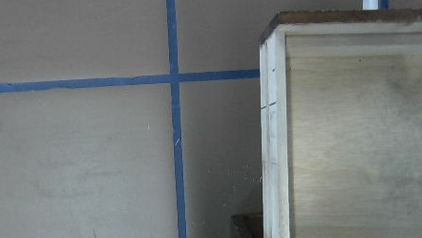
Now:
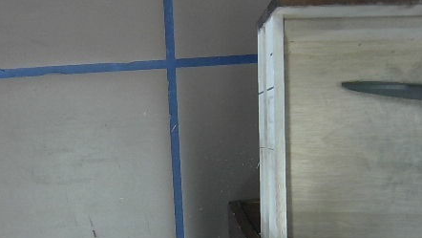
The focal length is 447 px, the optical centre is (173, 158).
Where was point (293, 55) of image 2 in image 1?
[294, 71]
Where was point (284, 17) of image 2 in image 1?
[286, 34]
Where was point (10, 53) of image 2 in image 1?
[17, 68]
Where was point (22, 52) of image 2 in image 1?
[28, 67]
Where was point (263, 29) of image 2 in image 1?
[265, 45]
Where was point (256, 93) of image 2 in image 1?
[258, 108]
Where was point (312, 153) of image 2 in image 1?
[314, 167]
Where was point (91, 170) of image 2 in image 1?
[95, 183]
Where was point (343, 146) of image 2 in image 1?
[344, 161]
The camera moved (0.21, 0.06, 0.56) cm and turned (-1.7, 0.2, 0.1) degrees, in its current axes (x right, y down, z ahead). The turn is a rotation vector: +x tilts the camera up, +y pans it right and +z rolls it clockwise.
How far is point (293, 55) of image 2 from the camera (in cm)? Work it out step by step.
In image 1: (294, 71)
Lens distortion: small
Corrected for the turn = (294, 71) rotated by (1.7, -0.2, -0.1) degrees = (293, 57)
Shift in y = 57 − 55 = 2 px, too small to triangulate
Estimated depth ≈ 39.2 cm
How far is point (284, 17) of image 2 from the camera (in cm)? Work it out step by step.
In image 1: (286, 34)
Lens distortion: small
Corrected for the turn = (286, 34) rotated by (1.7, -0.2, -0.1) degrees = (285, 20)
Shift in y = 20 − 17 = 3 px, too small to triangulate
Estimated depth ≈ 34.5 cm
